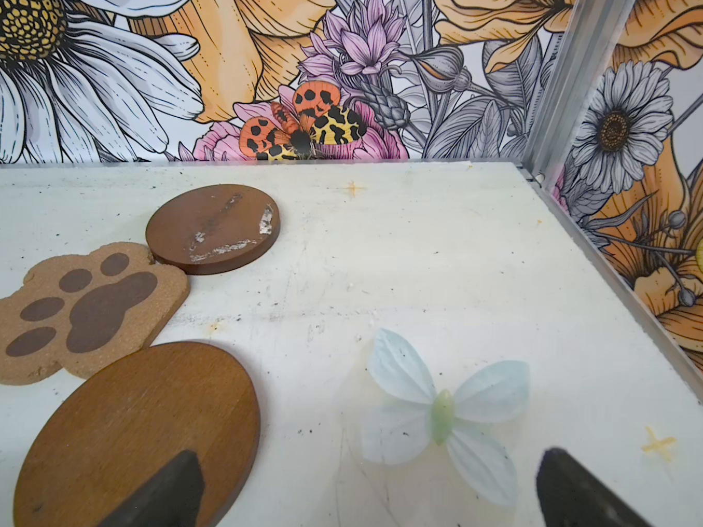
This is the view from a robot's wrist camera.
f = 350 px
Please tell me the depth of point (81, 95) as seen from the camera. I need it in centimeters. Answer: 39.3 centimeters
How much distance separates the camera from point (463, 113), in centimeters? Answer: 43.2 centimeters
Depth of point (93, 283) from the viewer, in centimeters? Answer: 26.6 centimeters
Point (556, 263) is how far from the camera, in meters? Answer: 0.297 meters
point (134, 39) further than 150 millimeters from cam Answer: yes
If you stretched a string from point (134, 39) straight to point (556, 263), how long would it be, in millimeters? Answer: 452 millimeters
